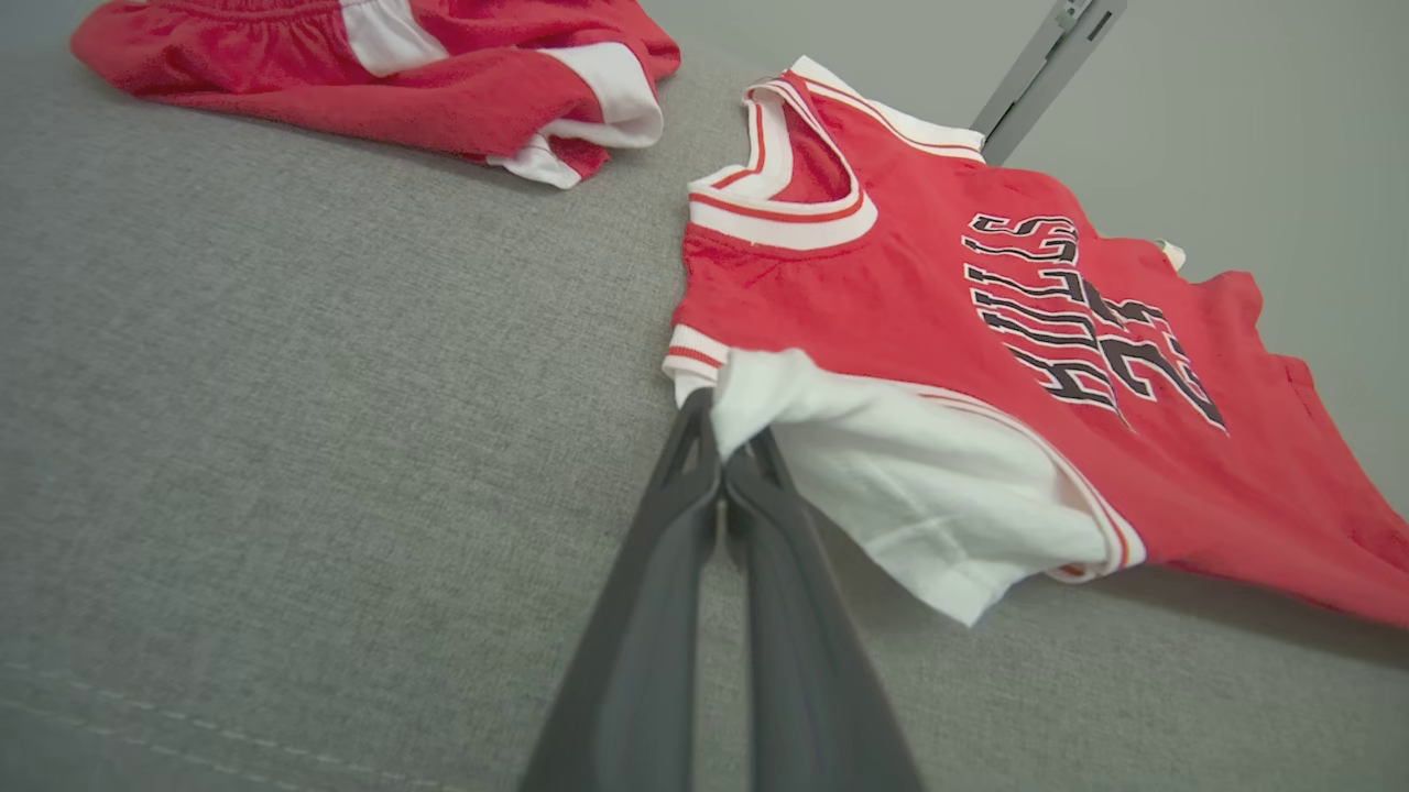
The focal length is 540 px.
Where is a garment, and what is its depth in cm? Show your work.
Location: (511, 84)
Endpoints: (132, 94), (654, 94)
Span in pixels = 654 - 132 = 522 px
Physical span ≈ 18.0 cm
Depth = focal length × physical span / span in pixels = 540 × 18.0 / 522 = 18.6 cm
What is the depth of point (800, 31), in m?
0.69
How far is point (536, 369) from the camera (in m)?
0.16
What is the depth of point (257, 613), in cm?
11.3
